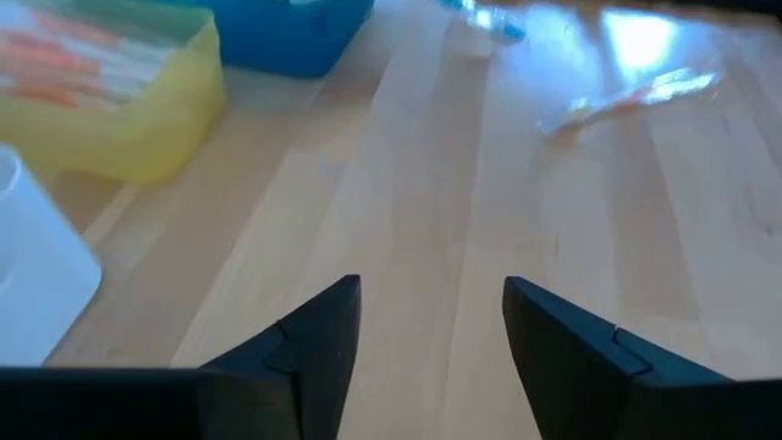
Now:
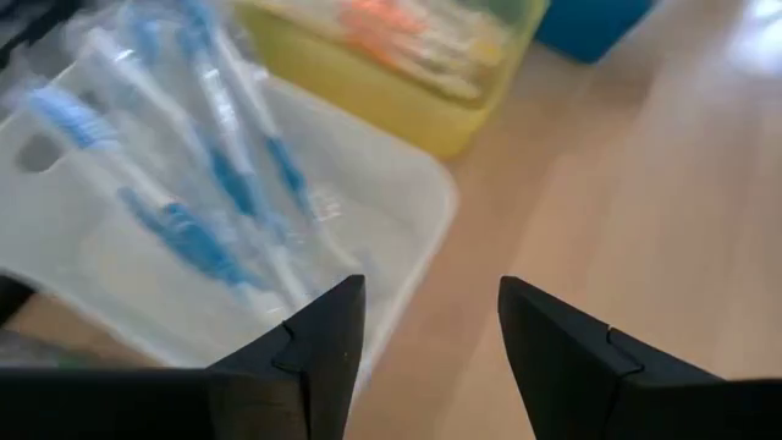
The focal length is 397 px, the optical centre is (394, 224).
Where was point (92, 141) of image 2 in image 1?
out of view
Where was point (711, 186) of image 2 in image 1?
[444, 146]
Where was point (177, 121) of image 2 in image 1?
out of view
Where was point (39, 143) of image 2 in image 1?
out of view
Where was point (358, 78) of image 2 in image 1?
[10, 115]
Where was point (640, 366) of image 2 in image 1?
on the gripper
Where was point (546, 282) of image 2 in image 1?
[264, 272]
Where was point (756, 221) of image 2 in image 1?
[492, 165]
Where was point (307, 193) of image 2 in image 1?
out of view
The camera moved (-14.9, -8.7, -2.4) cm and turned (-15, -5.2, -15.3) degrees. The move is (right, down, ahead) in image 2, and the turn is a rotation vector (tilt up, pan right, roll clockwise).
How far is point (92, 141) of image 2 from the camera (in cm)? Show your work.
Same point in image 1: out of view, so can't triangulate
Depth by eye ≈ 16.4 cm
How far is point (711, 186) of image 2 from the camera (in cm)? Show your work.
Same point in image 1: (444, 146)
Lens distortion: small
Without the rotation = (444, 146) rotated by (15, 5.2, 15.3) degrees = (523, 52)
Shift in x = 523 − 711 = -188 px
Pixels from centre = 523 − 394 = 129 px
Depth = (focal length × move right − pixels from centre × move ahead) / shift = (397 × (-14.9) − 129 × (-2.4)) / (-188) = (-5915.3 − (-309.6)) / (-188) = -5605.7 / (-188) = 29.8 cm
